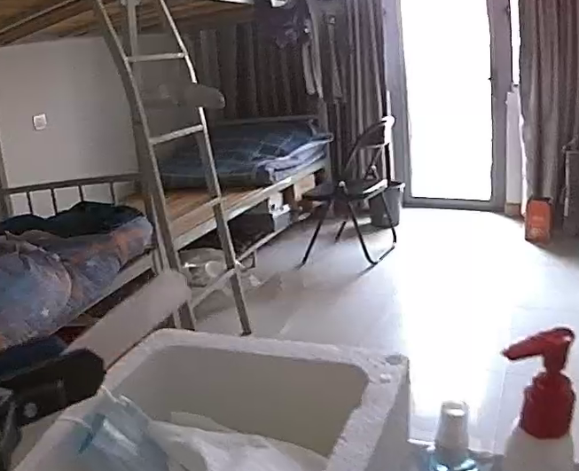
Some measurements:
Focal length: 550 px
Query: Compute the norm of the vector from the spot at (491, 272) to the spot at (460, 134). (Unit: centimeters)
Result: 133 cm.
Query: Need depth of the spot at (237, 367) from the camera. (Unit: centimeters)
Result: 31 cm.
Query: Distance of the spot at (128, 250) from the lens in centimeters?
Result: 184 cm.
Query: Depth-wise, which is further back, the spot at (246, 143) or the spot at (491, 272)?
Result: The spot at (246, 143).
Query: Tell me the distance between the camera and the spot at (460, 134). (Unit: centimeters)
Result: 361 cm.
